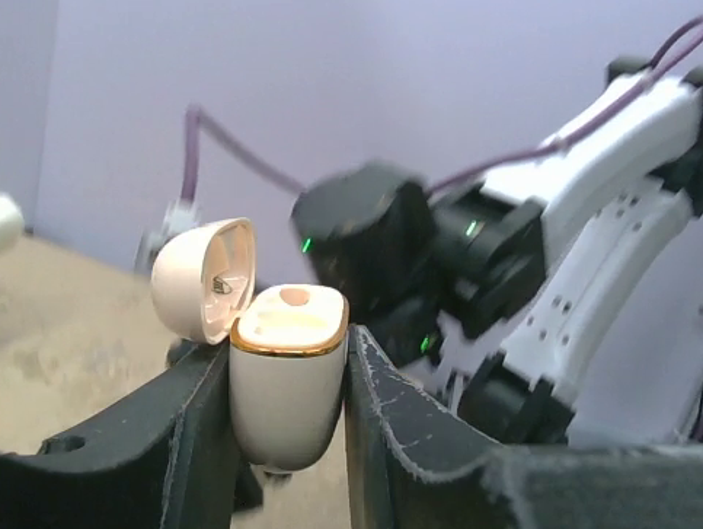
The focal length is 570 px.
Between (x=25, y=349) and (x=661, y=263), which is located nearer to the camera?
(x=25, y=349)

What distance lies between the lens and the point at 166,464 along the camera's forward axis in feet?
0.219

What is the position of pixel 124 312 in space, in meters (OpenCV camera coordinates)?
(-0.297, 0.063, 0.730)

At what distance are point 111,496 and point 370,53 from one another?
0.755 m

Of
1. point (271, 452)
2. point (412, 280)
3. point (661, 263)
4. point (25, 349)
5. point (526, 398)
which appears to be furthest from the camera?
point (661, 263)

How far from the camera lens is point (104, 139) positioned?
0.871m

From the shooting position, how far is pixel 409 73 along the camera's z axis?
733 mm

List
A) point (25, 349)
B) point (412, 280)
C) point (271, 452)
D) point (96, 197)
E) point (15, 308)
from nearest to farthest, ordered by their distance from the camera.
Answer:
1. point (271, 452)
2. point (412, 280)
3. point (25, 349)
4. point (15, 308)
5. point (96, 197)

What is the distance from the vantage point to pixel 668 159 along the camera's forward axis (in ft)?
1.457

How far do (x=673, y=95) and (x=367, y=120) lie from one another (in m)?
0.412

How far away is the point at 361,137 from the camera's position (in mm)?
768

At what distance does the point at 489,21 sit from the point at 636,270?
38.0 cm

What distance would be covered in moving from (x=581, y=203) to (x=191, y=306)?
1.098 feet

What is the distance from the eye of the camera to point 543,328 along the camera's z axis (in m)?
0.477

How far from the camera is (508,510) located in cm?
3.2

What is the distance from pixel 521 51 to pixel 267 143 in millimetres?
358

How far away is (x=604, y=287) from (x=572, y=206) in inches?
4.93

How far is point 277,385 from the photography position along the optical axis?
0.351 ft

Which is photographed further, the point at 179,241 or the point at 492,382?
the point at 492,382

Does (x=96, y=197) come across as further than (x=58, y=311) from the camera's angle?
Yes

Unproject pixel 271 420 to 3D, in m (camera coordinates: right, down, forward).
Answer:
(-0.015, 0.030, 0.109)

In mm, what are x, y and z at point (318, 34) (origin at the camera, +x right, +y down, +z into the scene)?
(-45, -309, 752)

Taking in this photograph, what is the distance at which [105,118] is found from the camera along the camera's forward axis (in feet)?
2.831
